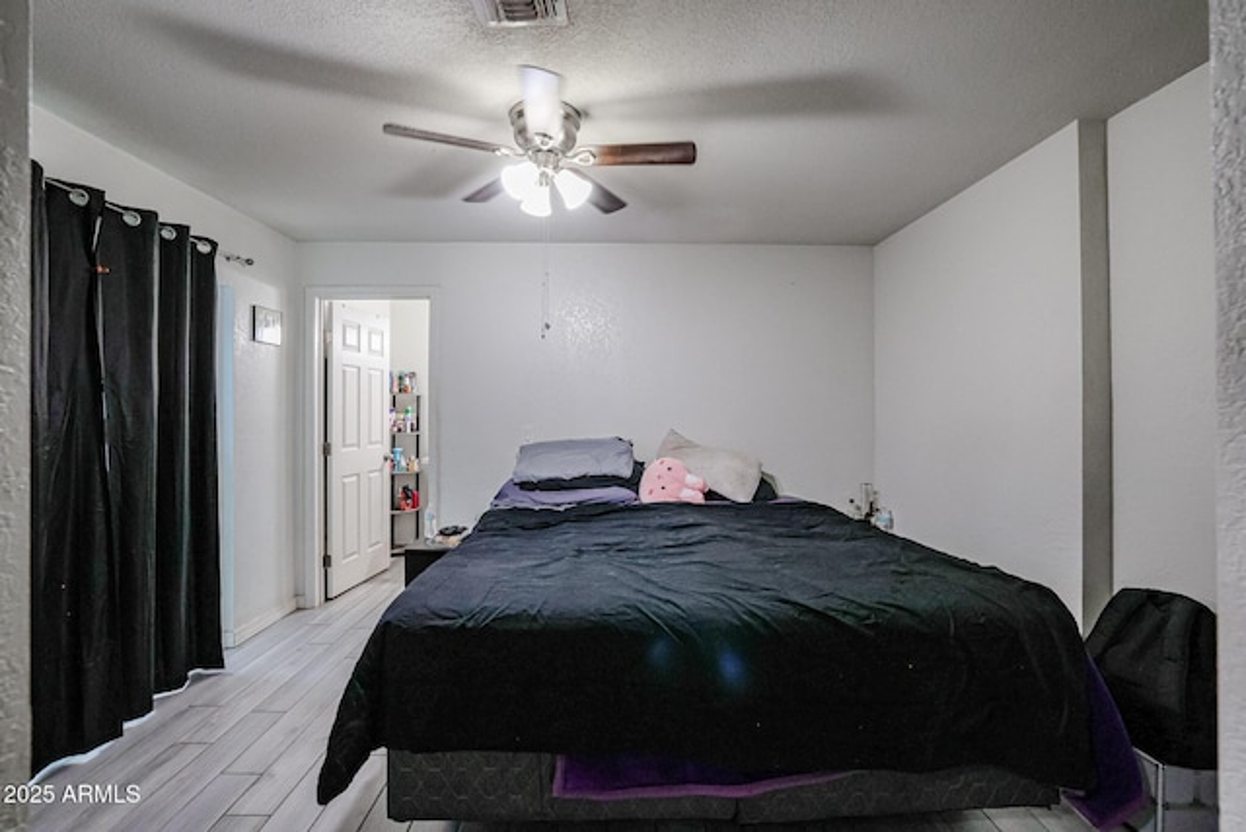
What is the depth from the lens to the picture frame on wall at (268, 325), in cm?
353.7
